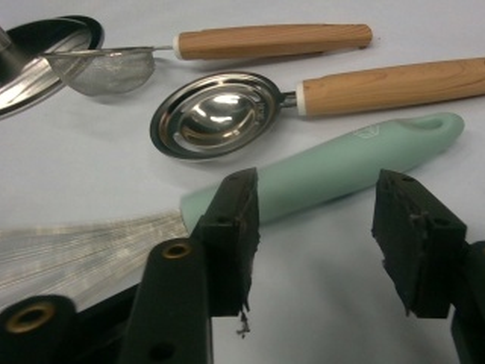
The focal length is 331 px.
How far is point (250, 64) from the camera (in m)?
0.222
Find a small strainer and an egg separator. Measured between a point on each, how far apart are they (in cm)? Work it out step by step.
Small strainer: pixel (103, 69), depth ≈ 20.0 cm
Egg separator: pixel (214, 114), depth ≈ 18.2 cm
Difference across the image ≈ 7.8 cm
Depth difference = 20.0 − 18.2 = 1.8 cm
Straight-line distance = √(difference across the image² + depth difference²) = √(7.8² + 1.8²) = 8.0 cm
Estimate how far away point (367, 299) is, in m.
0.123
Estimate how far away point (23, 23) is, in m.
0.337
